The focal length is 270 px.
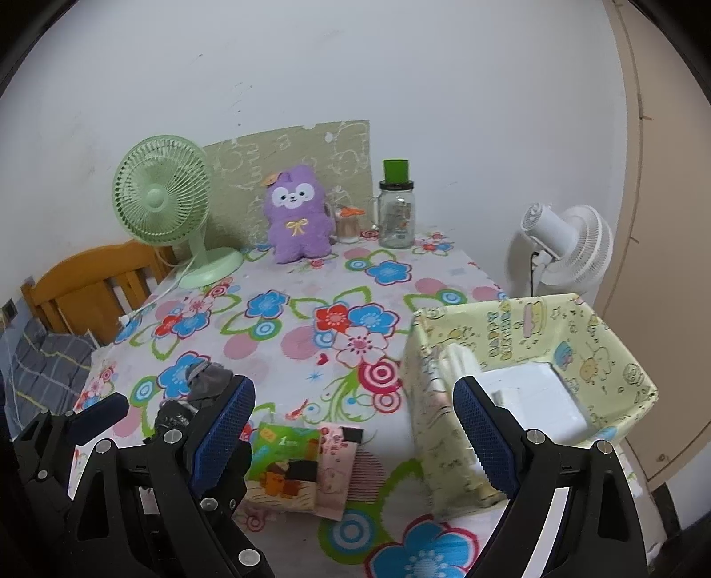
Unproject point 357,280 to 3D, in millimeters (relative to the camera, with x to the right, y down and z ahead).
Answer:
(7, -41, 470)

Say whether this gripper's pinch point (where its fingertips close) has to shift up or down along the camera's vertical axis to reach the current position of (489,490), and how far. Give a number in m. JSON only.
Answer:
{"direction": "down", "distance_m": 0.053}

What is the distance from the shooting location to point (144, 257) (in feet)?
1.914

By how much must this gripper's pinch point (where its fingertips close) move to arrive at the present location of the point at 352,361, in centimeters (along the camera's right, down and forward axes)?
(-0.3, 3.0, 18.8)

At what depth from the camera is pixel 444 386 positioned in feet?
0.513

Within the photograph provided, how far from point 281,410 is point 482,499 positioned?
0.714ft

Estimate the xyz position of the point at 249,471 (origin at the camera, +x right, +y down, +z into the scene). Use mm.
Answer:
(-79, 127, 169)

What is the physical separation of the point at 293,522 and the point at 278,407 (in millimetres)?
125

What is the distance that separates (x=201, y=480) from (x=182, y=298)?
519 mm

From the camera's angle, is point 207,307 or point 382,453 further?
point 207,307

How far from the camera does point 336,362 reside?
318 mm

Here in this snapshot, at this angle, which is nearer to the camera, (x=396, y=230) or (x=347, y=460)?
(x=347, y=460)

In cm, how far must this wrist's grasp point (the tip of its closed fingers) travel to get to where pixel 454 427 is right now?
6.2

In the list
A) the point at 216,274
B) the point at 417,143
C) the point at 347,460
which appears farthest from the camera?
the point at 417,143

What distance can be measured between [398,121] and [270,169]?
32.6cm

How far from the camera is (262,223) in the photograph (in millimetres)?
645

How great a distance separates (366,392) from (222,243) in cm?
57.9

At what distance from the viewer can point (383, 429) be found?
23.9 cm

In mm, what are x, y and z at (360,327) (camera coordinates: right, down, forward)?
(10, 30, 366)

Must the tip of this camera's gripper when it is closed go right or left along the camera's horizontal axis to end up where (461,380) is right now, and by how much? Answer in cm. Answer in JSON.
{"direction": "right", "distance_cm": 4.3}

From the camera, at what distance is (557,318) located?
23.2 centimetres

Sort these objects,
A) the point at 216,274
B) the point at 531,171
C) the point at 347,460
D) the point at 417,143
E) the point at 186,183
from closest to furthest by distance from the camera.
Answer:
the point at 347,460 → the point at 186,183 → the point at 216,274 → the point at 417,143 → the point at 531,171

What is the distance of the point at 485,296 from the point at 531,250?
1.844ft

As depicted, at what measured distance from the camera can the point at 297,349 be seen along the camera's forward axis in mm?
339

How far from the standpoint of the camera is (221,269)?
1.757 ft

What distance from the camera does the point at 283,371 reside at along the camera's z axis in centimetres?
31.0

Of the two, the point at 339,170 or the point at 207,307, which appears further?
the point at 339,170
